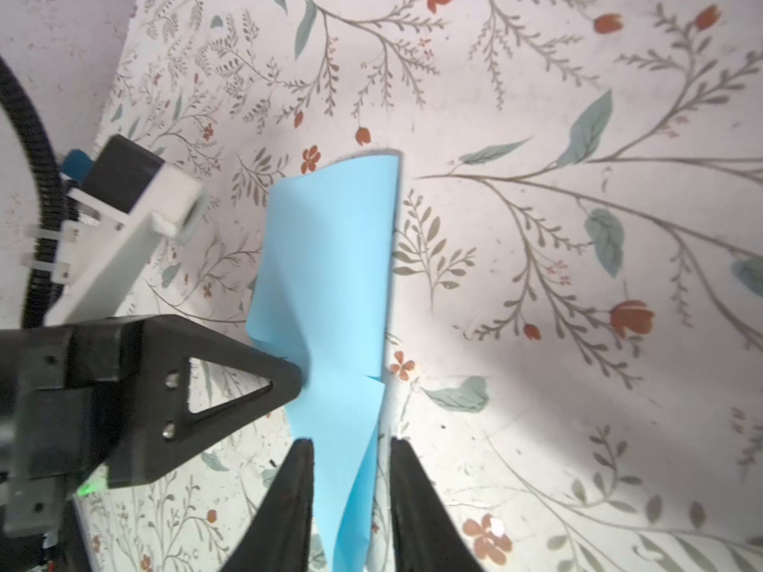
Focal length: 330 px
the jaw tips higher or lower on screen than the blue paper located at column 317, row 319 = Lower.
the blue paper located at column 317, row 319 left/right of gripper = Left.
